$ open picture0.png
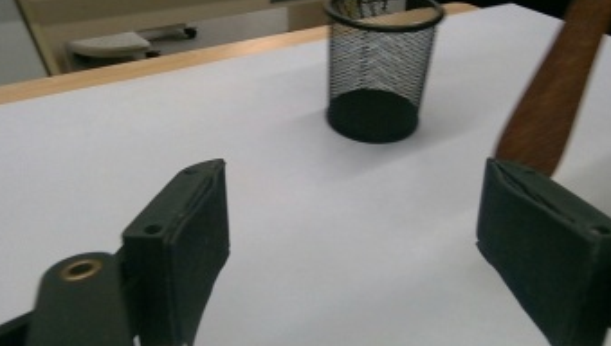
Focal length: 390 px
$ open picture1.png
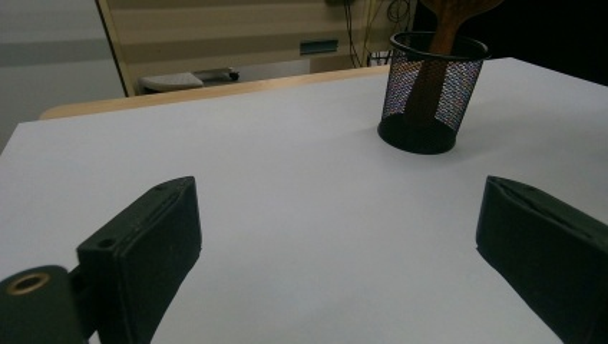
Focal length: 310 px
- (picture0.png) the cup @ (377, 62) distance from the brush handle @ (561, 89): 12.8 cm
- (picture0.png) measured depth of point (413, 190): 27.5 cm
